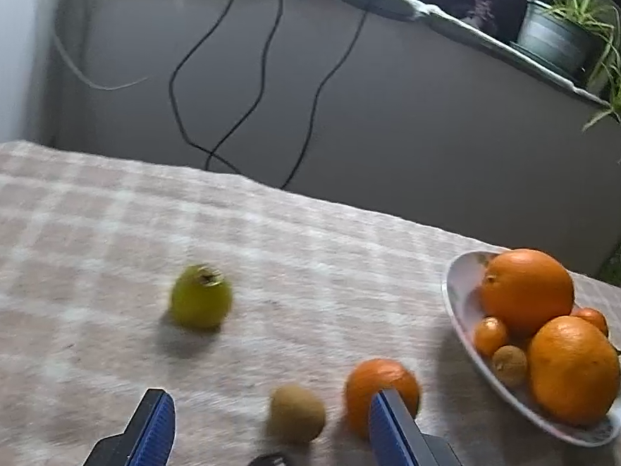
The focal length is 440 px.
1. Suppose each object is pasted where the other one was. Is the potted plant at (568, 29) now to the right or left of the green-yellow fruit at (200, 292)?
left
2. Held up as a printed transparency and seen from its reverse side, which side of the potted plant would the green-yellow fruit at (200, 292) be on, left or right?
right
3. Suppose the lens is sharp at the distance of the green-yellow fruit at (200, 292). Is the potted plant blurry from being behind the focus or in front of the focus?
behind the focus
4. If the photo were flipped upside down, which of the potted plant or the green-yellow fruit at (200, 292) would end up nearer the bottom edge?
the potted plant
5. With view-space z negative in front of the camera, would the green-yellow fruit at (200, 292) or the potted plant have a z of smaller magnitude? Answer the potted plant or the green-yellow fruit at (200, 292).
the green-yellow fruit
